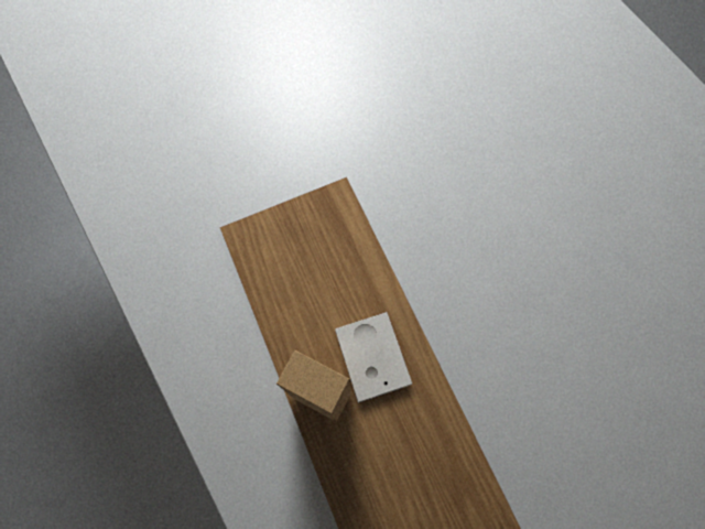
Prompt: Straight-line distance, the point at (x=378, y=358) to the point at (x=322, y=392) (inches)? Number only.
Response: 7

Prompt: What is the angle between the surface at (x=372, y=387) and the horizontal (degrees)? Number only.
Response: 0

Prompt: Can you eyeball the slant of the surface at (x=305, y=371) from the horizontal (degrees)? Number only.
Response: 0

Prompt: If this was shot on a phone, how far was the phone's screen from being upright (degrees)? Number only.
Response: 71

